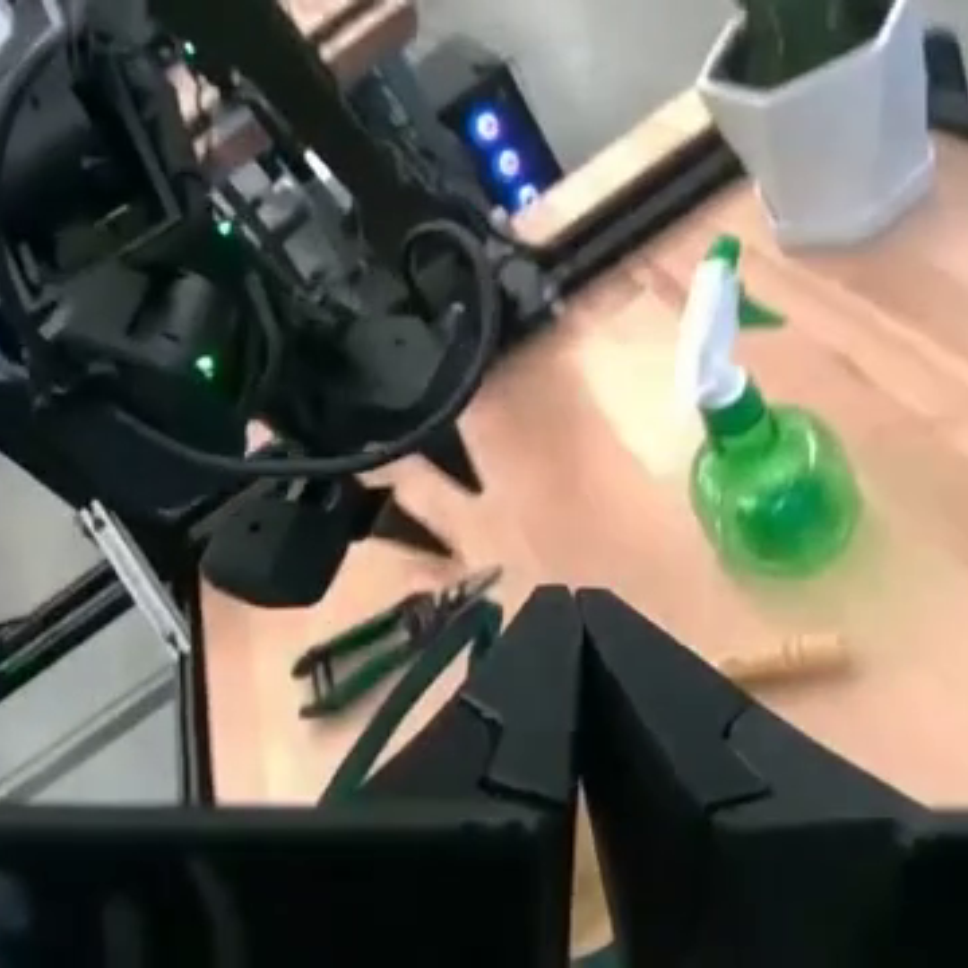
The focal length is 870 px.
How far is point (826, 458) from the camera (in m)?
0.464
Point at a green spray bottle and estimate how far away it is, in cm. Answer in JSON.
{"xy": [775, 493], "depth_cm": 46.3}
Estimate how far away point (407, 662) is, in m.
0.590
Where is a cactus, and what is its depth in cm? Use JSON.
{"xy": [791, 41], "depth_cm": 55.3}
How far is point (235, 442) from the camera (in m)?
0.315
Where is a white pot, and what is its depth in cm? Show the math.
Location: (829, 135)
Edge pixels: (724, 137), (925, 117)
Apparent size = √((925 − 724)² + (137 − 117)²) = 202 px
True size ≈ 13.2 cm
Distance from the camera = focal length × true size ÷ apparent size = 870 × 13.2 ÷ 202 = 56.9 cm
